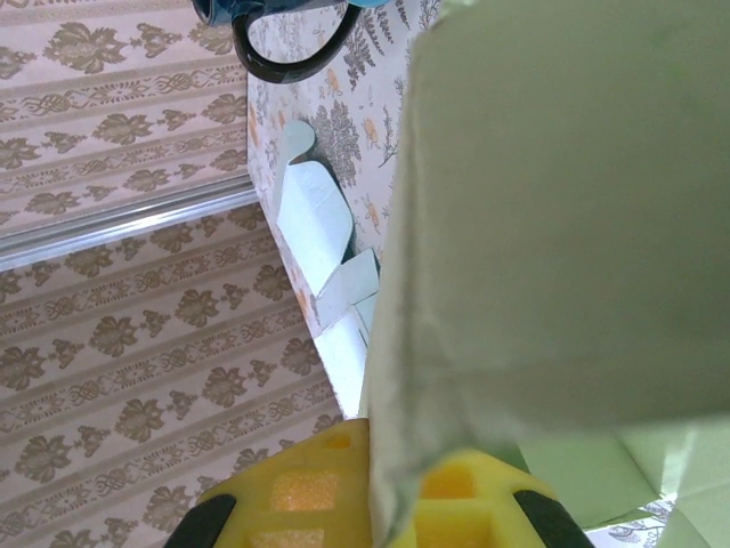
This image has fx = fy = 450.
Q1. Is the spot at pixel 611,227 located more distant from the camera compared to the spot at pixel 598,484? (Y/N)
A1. N

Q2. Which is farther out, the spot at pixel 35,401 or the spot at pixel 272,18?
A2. the spot at pixel 35,401

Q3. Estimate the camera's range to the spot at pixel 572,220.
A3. 95 mm

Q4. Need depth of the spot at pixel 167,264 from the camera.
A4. 765 mm

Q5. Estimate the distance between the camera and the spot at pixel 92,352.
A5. 703 mm

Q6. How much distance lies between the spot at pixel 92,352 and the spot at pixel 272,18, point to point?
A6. 589 mm

